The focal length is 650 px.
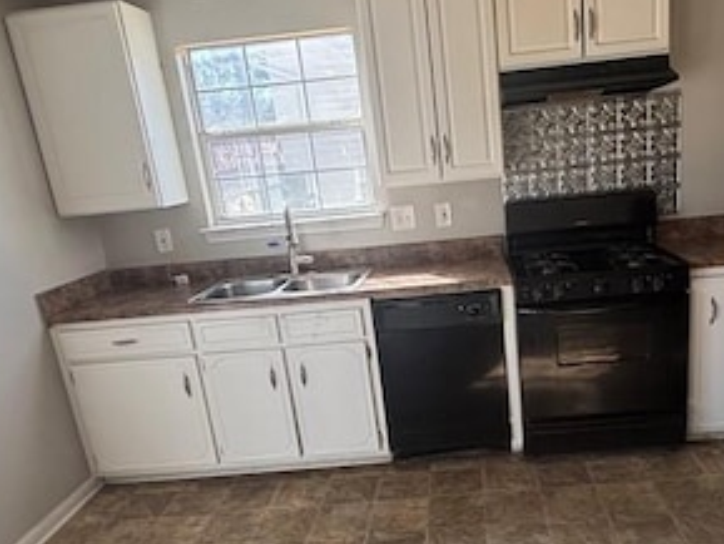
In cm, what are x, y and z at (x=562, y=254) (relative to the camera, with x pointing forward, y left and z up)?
(309, -100, 7)

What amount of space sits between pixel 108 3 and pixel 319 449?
85.0 inches

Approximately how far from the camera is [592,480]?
2613 millimetres

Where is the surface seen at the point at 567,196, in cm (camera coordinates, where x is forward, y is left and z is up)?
(317, -104, 36)

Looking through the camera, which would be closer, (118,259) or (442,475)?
(442,475)

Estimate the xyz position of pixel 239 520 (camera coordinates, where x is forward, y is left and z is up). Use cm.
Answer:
(277, 51, -108)

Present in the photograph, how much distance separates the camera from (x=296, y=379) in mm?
2993

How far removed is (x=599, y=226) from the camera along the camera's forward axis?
313 cm

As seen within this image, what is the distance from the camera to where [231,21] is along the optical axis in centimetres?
341

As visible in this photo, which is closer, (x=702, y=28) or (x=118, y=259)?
(x=702, y=28)

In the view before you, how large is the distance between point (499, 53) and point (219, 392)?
1.96 m

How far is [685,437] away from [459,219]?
5.00 ft

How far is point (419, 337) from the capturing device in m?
2.86

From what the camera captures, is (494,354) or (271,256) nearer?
(494,354)

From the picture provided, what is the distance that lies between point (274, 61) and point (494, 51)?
1.14 meters

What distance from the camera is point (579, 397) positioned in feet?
9.05

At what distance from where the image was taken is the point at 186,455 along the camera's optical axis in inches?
123

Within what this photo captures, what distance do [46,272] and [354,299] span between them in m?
1.43

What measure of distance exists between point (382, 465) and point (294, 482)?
0.42m

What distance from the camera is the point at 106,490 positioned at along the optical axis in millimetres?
3218

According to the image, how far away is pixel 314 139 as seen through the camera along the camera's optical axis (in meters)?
3.46
